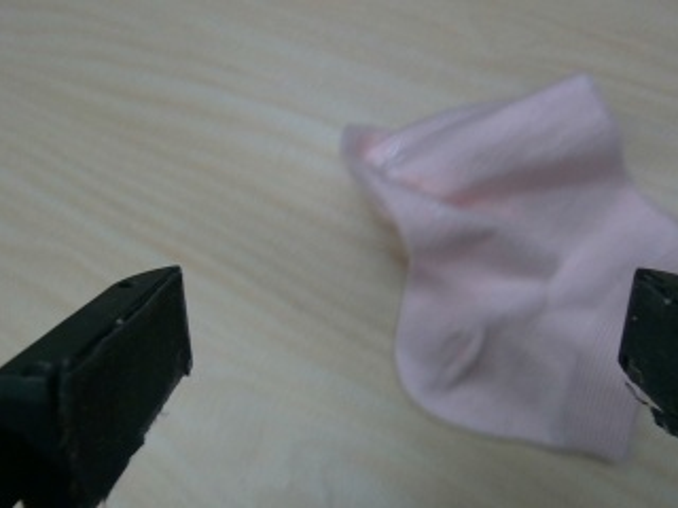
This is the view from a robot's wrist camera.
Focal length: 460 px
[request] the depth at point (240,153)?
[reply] 19.4 centimeters
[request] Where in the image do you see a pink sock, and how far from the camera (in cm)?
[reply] (520,276), 15.0 centimeters
